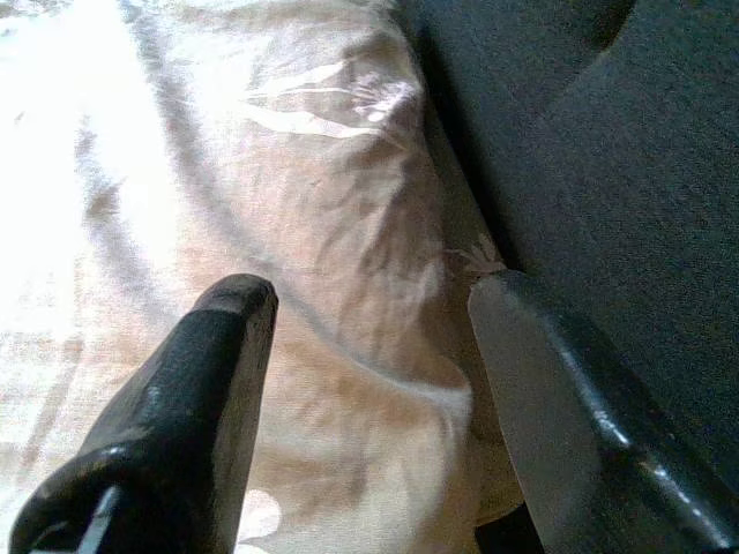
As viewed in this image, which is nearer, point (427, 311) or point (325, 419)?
point (325, 419)

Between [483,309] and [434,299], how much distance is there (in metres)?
0.13

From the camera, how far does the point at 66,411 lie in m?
0.19

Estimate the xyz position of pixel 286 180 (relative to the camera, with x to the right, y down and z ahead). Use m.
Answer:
(-0.042, -0.047, 0.241)

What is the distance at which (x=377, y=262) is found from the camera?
225 mm

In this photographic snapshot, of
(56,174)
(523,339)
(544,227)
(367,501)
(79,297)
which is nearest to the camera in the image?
(523,339)

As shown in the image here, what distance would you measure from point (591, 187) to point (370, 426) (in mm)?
175

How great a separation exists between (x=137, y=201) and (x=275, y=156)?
2.89 inches

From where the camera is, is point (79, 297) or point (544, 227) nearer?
point (79, 297)

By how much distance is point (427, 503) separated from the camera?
0.574 ft

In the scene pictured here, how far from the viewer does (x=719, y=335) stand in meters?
0.19

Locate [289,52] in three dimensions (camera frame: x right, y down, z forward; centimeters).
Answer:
(-5.0, -14.0, 29.7)

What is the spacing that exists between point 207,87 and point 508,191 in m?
0.22

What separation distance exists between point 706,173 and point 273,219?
188mm

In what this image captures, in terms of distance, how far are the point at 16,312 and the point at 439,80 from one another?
36.7cm

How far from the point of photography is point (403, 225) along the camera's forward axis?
247 millimetres

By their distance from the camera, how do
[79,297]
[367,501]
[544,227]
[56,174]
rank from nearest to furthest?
[367,501] → [79,297] → [56,174] → [544,227]

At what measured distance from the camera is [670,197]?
0.20 m

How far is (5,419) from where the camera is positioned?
18.7 cm

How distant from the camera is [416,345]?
21.2cm

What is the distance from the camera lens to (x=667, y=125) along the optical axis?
196 mm

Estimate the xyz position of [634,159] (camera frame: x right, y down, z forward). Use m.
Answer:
(0.127, -0.052, 0.218)

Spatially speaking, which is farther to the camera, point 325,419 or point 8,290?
point 8,290
